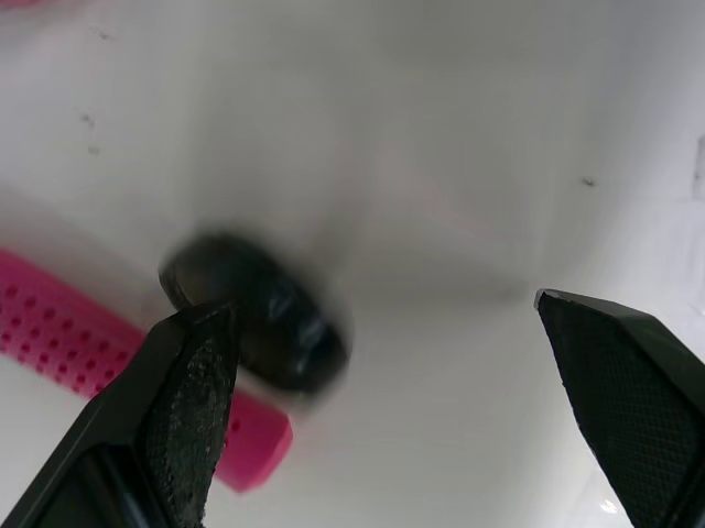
From where the picture was taken, the point at (370, 172) is about 4 inches away.
From where the picture was taken, the point at (107, 339) is about 4 inches away.
From where the picture was taken, the point at (377, 30) is about 3 inches away.
